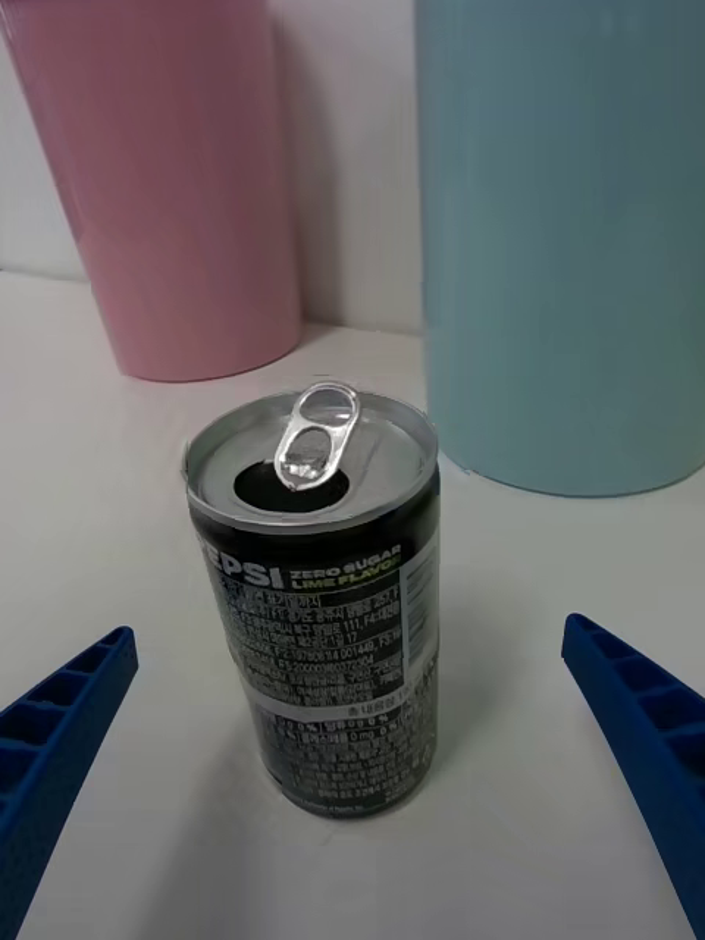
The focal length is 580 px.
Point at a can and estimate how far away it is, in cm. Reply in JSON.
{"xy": [315, 617], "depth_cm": 11.0}
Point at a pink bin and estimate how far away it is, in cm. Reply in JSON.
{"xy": [169, 176], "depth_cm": 33.7}
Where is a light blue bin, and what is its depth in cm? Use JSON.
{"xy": [567, 235], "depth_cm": 20.4}
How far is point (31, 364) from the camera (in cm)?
46.5
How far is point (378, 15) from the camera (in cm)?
34.4
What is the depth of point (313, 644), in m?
0.11
